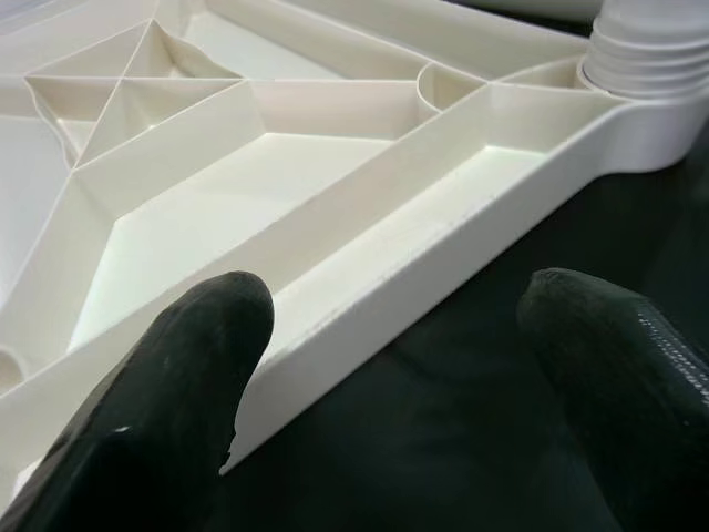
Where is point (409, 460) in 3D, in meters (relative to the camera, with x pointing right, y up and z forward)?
(0.015, -0.058, 0.131)

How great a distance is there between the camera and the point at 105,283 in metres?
0.189

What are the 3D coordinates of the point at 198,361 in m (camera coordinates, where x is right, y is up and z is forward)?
(-0.024, -0.015, 0.067)

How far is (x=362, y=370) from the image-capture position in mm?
152

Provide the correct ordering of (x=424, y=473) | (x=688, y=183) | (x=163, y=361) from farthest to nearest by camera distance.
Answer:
(x=688, y=183), (x=424, y=473), (x=163, y=361)

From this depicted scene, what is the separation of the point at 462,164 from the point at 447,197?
2.1 centimetres

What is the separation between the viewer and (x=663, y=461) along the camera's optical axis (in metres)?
0.060

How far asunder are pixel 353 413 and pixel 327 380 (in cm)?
1.4

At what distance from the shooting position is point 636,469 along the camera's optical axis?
64 mm

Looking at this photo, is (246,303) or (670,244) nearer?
(246,303)

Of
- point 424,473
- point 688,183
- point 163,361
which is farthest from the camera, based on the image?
point 688,183

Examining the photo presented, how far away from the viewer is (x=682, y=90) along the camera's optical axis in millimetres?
162

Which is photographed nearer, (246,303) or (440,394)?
(246,303)

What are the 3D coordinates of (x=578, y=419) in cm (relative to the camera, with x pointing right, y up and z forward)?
(3.8, -2.7, 7.7)

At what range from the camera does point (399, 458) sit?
0.132m

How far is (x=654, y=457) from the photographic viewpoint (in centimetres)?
6.1

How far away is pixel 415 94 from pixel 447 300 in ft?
0.329

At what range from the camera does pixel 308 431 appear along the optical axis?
13.9 centimetres

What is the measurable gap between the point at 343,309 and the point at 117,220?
0.146 metres

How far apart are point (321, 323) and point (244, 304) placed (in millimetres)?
44

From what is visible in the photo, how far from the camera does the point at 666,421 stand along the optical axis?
0.194 ft

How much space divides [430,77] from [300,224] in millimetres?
106

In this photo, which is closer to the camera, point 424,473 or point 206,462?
point 206,462
